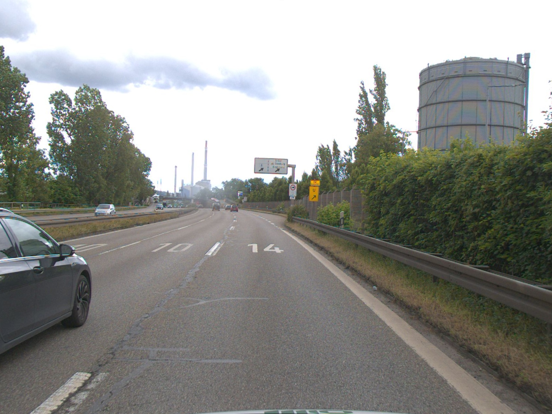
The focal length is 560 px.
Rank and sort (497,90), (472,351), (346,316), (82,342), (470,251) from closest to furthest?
(472,351), (82,342), (346,316), (470,251), (497,90)

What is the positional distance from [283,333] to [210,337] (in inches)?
34.2

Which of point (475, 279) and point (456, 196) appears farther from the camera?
point (456, 196)

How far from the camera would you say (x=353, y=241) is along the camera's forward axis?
17.0 m

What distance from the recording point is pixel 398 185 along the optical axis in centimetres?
1430

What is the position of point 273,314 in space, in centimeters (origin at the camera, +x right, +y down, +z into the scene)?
(-4, 143, 780)

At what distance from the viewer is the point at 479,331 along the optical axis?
6214 mm

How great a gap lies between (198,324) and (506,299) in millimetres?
3757

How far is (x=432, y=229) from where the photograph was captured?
40.3ft

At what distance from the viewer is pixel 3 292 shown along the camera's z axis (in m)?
4.85

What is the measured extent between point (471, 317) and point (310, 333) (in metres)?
1.96

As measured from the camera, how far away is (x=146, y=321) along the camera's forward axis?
24.1ft

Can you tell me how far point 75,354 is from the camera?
575cm

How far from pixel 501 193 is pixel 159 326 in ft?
17.0

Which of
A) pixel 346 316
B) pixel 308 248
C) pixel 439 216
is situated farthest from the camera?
pixel 308 248

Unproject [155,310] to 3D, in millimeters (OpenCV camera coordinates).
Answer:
(-1765, 1441, 8152)

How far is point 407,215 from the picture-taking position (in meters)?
13.9

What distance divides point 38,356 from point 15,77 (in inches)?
2600

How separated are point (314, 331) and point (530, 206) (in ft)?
11.2

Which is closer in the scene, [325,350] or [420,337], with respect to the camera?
[325,350]

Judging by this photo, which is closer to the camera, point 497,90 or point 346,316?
point 346,316

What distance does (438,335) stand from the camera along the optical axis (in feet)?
22.1

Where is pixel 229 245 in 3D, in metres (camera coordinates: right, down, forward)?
(-1.72, 1.36, 20.57)
